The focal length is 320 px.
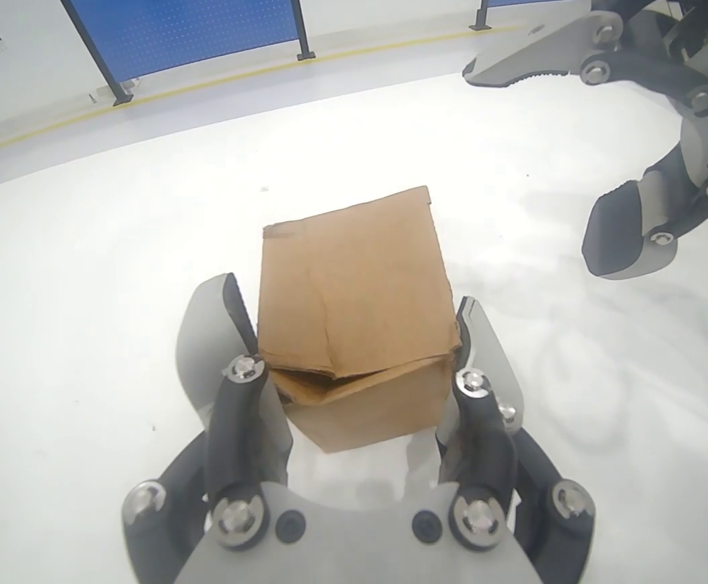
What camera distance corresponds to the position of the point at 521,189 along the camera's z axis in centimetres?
28.7

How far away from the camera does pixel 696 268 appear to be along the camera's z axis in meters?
0.21

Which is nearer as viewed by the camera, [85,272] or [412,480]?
[412,480]

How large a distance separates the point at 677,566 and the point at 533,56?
0.22m

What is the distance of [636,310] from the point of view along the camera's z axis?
0.653ft

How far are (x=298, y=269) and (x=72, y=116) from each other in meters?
3.77

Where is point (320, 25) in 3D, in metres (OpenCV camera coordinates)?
(-0.265, -2.080, 2.498)

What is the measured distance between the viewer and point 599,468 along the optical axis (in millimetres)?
149

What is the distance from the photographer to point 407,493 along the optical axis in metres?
0.15

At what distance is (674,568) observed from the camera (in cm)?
11.9

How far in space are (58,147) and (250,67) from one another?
61.86 inches

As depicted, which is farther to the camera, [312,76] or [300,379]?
[312,76]

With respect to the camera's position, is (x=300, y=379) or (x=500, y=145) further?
(x=500, y=145)

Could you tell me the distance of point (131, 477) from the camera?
0.17m

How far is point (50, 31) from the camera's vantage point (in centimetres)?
216.9

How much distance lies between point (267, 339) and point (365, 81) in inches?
102.00

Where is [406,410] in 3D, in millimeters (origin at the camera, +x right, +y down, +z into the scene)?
(22, 50, 135)

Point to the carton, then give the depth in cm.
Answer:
(350,264), 13.3 cm
